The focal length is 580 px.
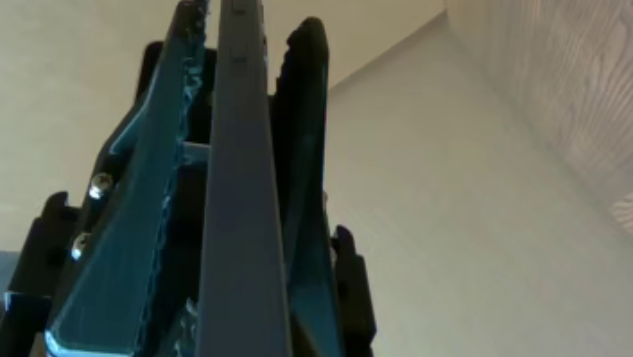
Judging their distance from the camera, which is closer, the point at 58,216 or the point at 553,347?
the point at 58,216

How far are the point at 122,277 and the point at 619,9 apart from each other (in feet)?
1.549

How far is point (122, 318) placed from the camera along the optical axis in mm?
127

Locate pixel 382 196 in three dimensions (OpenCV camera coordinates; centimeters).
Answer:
(10.5, 2.7, 96.8)

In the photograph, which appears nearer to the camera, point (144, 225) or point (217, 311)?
point (217, 311)

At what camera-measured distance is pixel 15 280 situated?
0.159 meters

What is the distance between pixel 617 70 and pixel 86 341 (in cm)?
54.5

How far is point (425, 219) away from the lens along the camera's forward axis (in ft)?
3.106

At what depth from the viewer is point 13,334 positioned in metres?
0.148

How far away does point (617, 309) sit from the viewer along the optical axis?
0.867 m

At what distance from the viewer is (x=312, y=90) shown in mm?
119

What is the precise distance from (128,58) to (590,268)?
70.1 centimetres

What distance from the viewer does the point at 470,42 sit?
2.998 ft

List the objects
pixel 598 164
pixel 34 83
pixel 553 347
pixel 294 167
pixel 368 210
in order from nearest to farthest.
pixel 294 167, pixel 34 83, pixel 598 164, pixel 553 347, pixel 368 210

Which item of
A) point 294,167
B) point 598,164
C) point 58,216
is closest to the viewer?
point 294,167

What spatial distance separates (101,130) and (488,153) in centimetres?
58.5

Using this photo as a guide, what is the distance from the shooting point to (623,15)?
18.54 inches

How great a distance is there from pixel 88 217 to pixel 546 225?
2.784ft

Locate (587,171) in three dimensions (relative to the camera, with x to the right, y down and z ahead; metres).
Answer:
(0.367, -0.012, 0.836)

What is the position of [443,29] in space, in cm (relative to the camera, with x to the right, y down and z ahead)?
(21.1, -25.0, 97.9)

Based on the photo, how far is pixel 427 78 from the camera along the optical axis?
3.203 ft

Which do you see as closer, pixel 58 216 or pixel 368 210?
pixel 58 216
